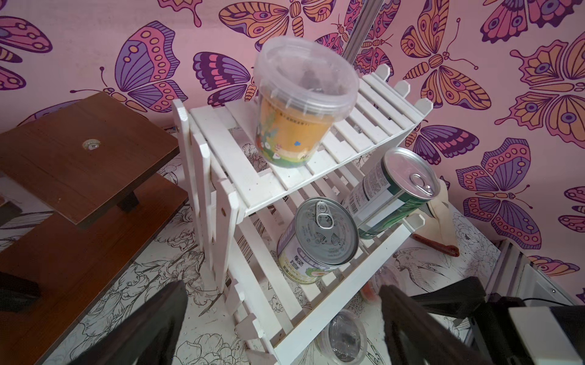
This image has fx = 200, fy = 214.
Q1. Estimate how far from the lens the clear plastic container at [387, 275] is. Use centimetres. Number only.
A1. 38.1

